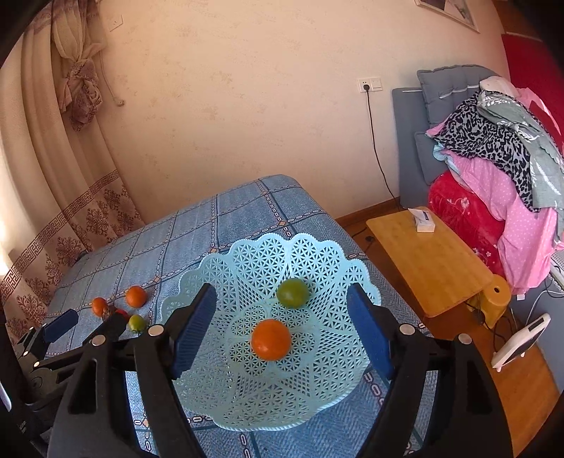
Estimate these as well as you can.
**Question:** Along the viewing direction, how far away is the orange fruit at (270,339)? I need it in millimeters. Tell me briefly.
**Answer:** The camera is 175 mm from the orange fruit at (270,339).

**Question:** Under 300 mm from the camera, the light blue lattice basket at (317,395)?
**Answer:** Yes

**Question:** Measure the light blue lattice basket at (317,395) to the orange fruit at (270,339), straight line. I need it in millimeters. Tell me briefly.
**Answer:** Around 67 mm.

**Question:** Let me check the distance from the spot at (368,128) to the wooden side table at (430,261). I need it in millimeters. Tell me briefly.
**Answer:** Best guess: 884 mm.

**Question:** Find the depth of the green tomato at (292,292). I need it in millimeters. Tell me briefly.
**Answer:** The camera is 217 mm from the green tomato at (292,292).

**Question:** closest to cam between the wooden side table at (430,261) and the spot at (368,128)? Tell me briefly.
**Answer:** The wooden side table at (430,261), it seems.

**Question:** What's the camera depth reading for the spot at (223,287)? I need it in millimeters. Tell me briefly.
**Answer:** I'd say 257 mm.

